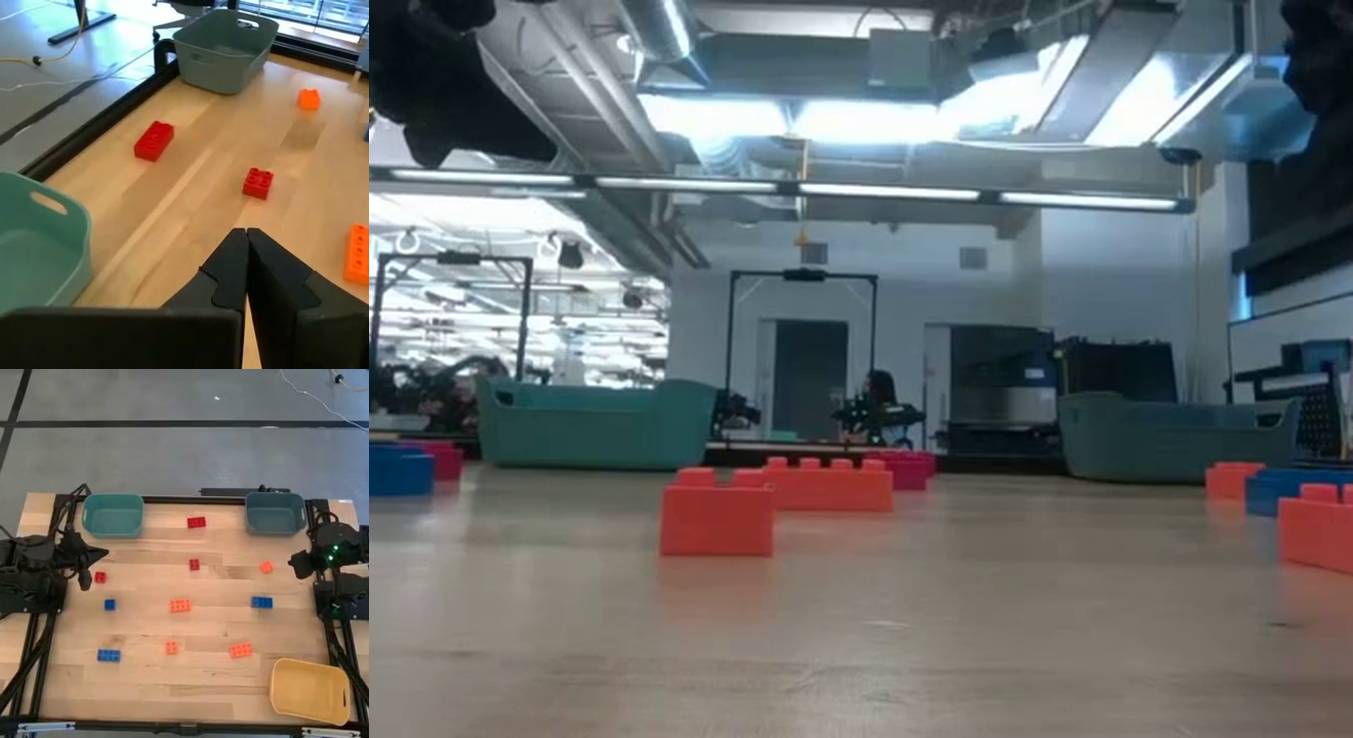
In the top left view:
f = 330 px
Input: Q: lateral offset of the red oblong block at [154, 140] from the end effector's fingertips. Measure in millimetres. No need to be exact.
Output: 96 left
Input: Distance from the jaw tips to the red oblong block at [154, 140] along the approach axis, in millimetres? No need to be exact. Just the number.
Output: 363
